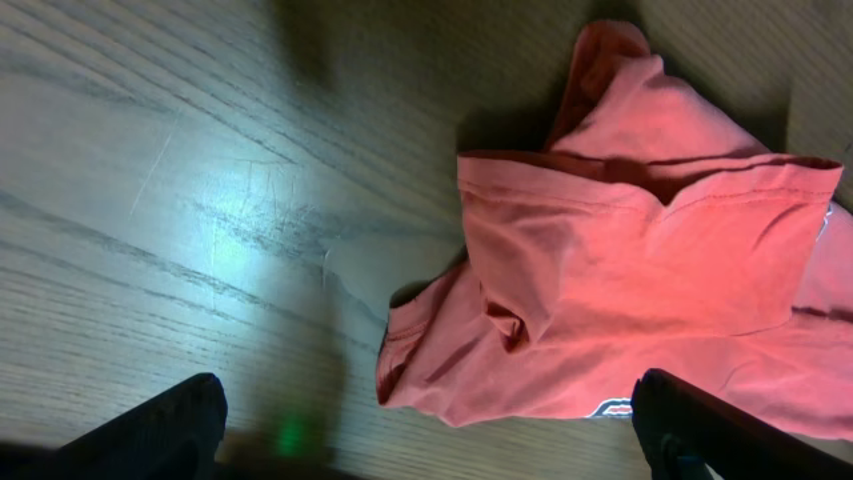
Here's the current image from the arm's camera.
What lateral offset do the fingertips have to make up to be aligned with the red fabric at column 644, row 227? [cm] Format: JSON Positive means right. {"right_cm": 11.1}
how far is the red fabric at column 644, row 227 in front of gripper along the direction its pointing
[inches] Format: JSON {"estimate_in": 5.2}
